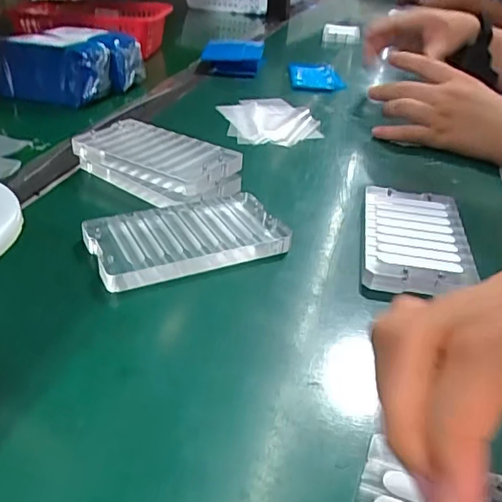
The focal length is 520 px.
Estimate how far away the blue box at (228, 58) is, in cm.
76.5
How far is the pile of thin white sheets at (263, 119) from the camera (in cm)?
55.0
